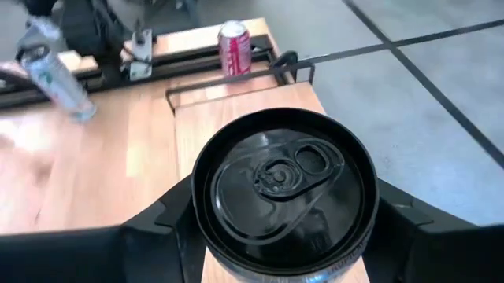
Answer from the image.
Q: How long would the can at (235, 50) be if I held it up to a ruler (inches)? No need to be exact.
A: 4
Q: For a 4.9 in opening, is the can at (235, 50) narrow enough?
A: Yep.
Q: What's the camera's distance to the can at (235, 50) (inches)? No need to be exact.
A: 19
